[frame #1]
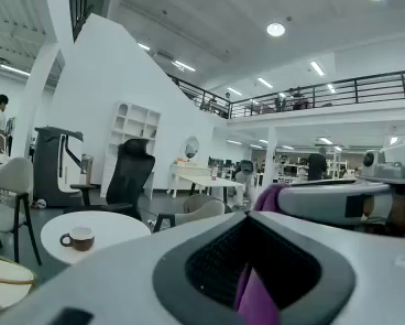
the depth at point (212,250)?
about 0.08 meters

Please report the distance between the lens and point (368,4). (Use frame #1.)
about 1.63 meters

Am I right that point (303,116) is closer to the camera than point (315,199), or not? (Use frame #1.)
no

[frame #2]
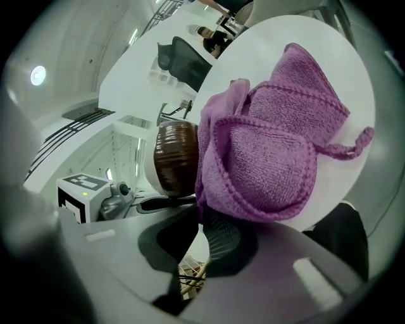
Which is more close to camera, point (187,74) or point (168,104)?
point (187,74)

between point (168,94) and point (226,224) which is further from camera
point (168,94)

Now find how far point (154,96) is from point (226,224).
about 3.91 meters

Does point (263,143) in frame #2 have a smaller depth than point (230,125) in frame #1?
yes

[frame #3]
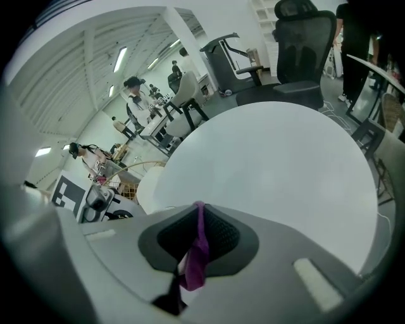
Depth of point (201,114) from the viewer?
about 0.81 meters

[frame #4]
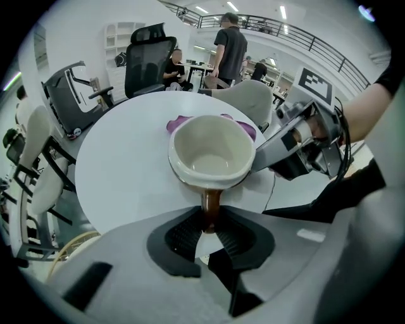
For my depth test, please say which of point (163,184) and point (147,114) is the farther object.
point (147,114)

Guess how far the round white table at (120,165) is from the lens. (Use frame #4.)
about 0.14 meters

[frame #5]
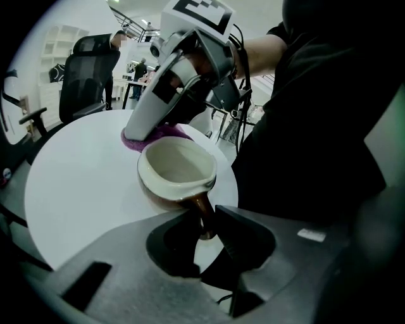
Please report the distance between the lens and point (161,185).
about 0.09 meters

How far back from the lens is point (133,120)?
about 0.08 meters

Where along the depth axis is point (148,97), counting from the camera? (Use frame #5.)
about 0.07 meters

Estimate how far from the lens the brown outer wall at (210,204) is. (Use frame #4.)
about 0.10 meters

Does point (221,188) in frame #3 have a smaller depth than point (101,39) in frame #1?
yes

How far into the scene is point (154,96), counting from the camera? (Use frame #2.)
about 2.75 meters

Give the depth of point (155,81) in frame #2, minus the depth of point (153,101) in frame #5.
2.40 meters

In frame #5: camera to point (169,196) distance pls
about 0.09 meters

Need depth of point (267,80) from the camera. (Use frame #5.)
about 2.80 meters

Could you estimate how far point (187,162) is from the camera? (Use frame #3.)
about 0.25 meters

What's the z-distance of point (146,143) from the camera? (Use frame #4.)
about 0.18 meters

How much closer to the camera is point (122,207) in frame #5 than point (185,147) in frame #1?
4.98 meters

